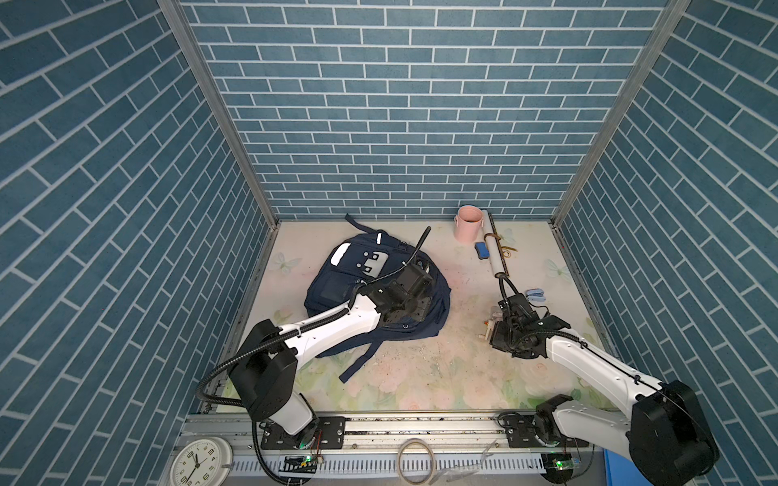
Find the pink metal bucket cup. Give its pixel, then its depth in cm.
(469, 221), 109.1 cm
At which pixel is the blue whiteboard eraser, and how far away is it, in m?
(483, 252), 1.122 m
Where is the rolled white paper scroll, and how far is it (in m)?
(499, 270), 1.037 m
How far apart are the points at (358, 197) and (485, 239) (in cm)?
52.7
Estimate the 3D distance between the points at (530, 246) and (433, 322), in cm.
54.7
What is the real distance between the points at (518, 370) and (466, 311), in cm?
22.7
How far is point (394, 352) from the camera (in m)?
0.887
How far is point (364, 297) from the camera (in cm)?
58.2
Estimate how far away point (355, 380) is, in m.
0.841
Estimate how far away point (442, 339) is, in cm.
91.6
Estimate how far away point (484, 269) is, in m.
1.085
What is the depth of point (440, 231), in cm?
121.1
